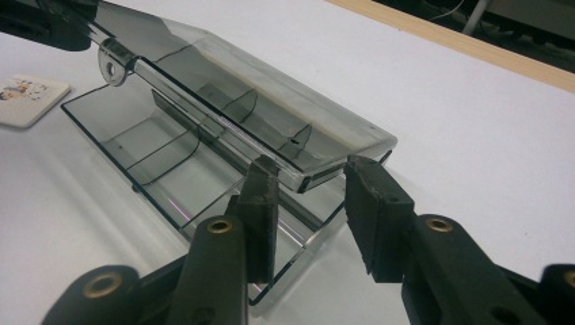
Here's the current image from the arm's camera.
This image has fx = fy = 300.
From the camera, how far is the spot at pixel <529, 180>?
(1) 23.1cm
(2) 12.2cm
1
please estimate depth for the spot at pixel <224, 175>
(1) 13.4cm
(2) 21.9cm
2
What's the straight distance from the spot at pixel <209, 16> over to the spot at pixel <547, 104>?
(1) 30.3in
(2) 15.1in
2
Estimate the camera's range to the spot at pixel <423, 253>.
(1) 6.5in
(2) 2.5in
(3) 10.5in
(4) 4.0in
2
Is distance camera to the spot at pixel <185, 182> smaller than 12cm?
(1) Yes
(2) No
2
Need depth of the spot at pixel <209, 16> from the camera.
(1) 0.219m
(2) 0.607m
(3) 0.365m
3
